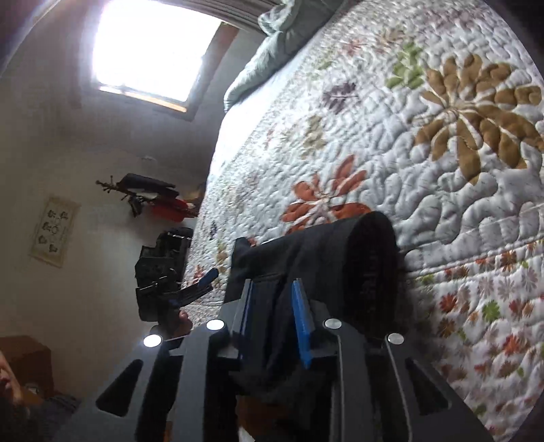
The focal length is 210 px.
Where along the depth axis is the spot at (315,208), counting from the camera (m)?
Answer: About 0.266 meters.
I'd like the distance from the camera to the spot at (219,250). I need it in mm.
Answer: About 590 millimeters.
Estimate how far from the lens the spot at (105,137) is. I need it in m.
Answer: About 2.233 meters.
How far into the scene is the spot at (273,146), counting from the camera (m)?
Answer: About 0.492 meters.
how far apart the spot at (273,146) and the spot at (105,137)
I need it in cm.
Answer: About 340.6 centimeters.
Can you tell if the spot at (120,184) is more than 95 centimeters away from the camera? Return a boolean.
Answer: True
